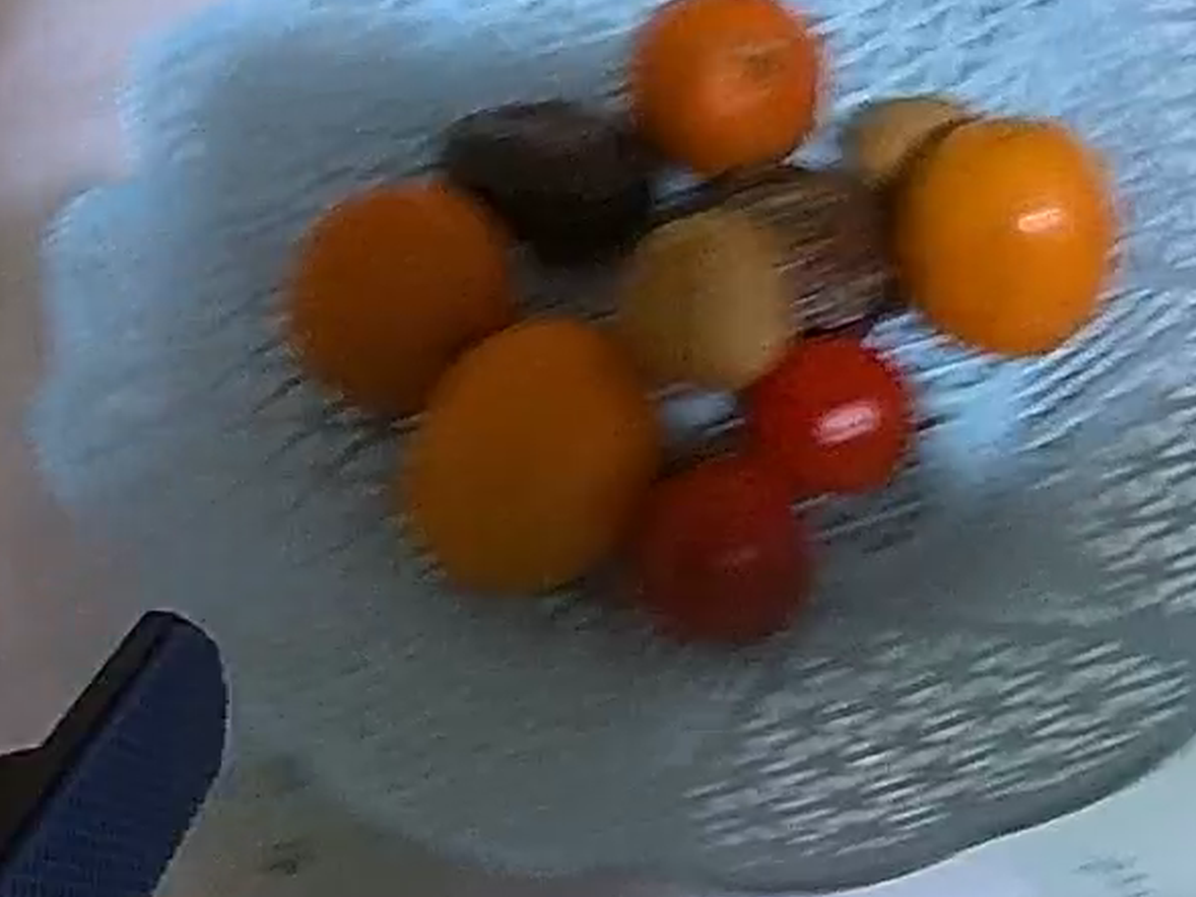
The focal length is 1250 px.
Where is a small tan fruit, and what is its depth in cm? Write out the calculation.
Pixel: (707, 297)
Endpoints: (688, 216), (714, 388)
Size in pixels = √((714 - 688)² + (388 - 216)²) = 174 px
Physical size ≈ 2.7 cm
Distance = focal length · physical size / size in pixels = 1250 · 2.7 / 174 = 19.4 cm
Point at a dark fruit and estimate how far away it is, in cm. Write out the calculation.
Pixel: (561, 169)
Endpoints: (451, 181), (652, 181)
Size in pixels = 652 - 451 = 201 px
Physical size ≈ 3.6 cm
Distance = focal length · physical size / size in pixels = 1250 · 3.6 / 201 = 22.4 cm
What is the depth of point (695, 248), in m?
0.191
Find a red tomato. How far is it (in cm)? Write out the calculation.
Pixel: (831, 417)
Endpoints: (779, 361), (893, 474)
Size in pixels = √((893 - 779)² + (474 - 361)²) = 161 px
Physical size ≈ 2.6 cm
Distance = focal length · physical size / size in pixels = 1250 · 2.6 / 161 = 20.2 cm
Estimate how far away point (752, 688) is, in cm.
17.8
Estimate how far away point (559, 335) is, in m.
0.190
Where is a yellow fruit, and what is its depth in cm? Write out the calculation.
Pixel: (526, 471)
Endpoints: (472, 587), (591, 328)
Size in pixels = √((591 - 472)² + (587 - 328)²) = 285 px
Physical size ≈ 4.4 cm
Distance = focal length · physical size / size in pixels = 1250 · 4.4 / 285 = 19.3 cm
